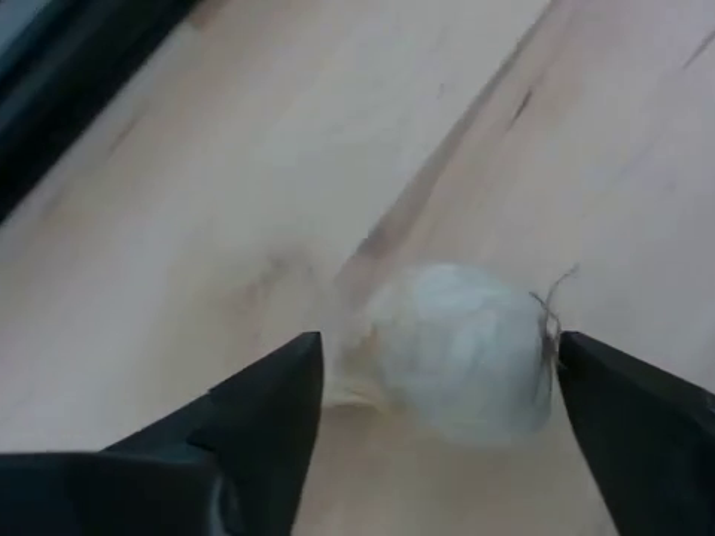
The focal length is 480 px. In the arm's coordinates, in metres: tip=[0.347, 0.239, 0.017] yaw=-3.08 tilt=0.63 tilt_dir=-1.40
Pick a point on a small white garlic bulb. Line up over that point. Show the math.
Small white garlic bulb: at (455, 350)
Going straight down, the gripper lands at: (441, 357)
Error right in the image ≈ 0.003 m
Error up in the image ≈ 0.000 m
Image right, in the arm's axes = (cos(yaw), sin(yaw)) = (cos(-3.08), sin(-3.08)) = (-0.998, -0.062)
Image up, in the arm's axes = (-sin(yaw), cos(yaw)) = (0.062, -0.998)
Move = error right · image right + error up · image up = 0.003 · (-0.998, -0.062) + 0.000 · (0.062, -0.998) = (-0.003, 0.000) m
Goal = tip + move = (0.347, 0.239) + (-0.003, 0.000) = (0.344, 0.239) m
Length of the move = √((-0.003)² + 0.000²) = 0.003 m
Lined up before the move (within 0.02 m)? 0.003 < 0.02, so yes
